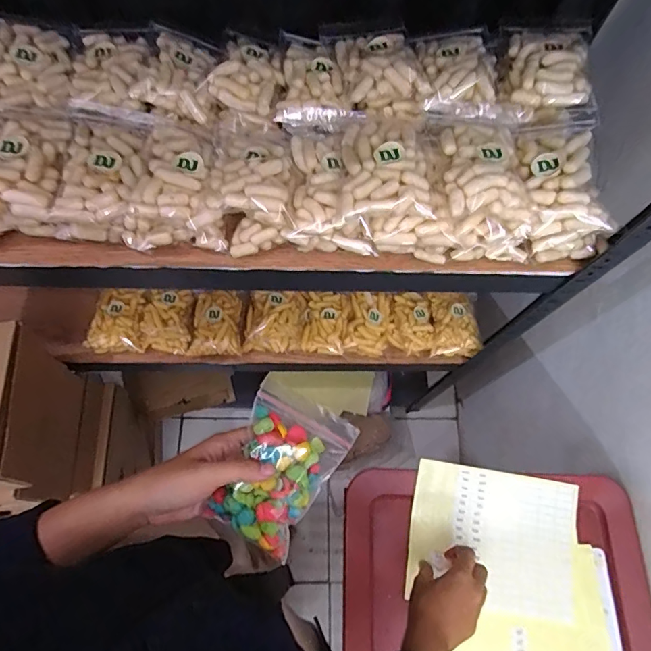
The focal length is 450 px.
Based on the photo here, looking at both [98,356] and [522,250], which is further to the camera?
[98,356]

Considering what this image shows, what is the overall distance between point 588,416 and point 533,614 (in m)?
0.297

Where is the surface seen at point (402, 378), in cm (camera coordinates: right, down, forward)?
(21.0, 14.5, 124.7)

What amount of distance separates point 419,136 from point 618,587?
1.958 feet

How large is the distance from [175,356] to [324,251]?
0.454 meters

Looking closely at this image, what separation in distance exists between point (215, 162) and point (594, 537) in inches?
25.39

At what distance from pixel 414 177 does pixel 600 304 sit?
422 mm

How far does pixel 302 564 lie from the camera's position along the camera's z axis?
1.155 meters

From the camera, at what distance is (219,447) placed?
35.8cm

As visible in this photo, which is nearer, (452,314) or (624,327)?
(624,327)

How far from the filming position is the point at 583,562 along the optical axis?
580 mm

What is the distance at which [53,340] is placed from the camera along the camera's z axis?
823mm

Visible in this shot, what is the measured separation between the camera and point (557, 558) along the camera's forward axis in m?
0.564

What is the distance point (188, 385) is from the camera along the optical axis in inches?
45.03

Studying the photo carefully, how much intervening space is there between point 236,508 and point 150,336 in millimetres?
511

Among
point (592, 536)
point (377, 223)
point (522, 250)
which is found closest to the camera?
point (377, 223)

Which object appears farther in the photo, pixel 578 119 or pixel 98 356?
pixel 98 356

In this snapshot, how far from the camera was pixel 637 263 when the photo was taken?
23.26 inches

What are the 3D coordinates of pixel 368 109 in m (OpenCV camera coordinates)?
(0.047, -0.234, 0.493)

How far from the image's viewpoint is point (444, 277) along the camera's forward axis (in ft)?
1.664

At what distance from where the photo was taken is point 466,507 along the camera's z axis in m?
0.589

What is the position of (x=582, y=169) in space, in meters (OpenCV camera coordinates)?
(0.240, -0.146, 0.425)

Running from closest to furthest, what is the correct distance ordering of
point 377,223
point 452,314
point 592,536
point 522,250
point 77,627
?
point 77,627
point 377,223
point 522,250
point 592,536
point 452,314
